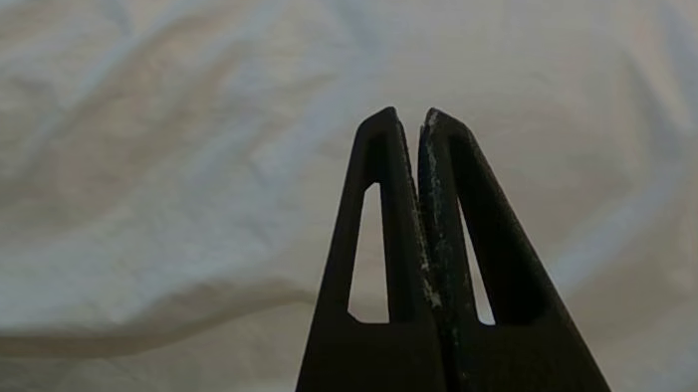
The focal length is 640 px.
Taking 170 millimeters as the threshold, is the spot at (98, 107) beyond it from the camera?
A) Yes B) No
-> A
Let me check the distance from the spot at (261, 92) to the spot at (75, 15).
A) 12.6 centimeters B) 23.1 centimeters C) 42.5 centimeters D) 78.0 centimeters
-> A
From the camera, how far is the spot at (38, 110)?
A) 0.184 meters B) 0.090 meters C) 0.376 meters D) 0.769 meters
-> C
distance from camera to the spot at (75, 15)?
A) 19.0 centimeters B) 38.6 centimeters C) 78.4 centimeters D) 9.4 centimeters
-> B
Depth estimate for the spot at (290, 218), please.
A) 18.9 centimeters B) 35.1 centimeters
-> B
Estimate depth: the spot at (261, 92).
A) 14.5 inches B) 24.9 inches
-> A
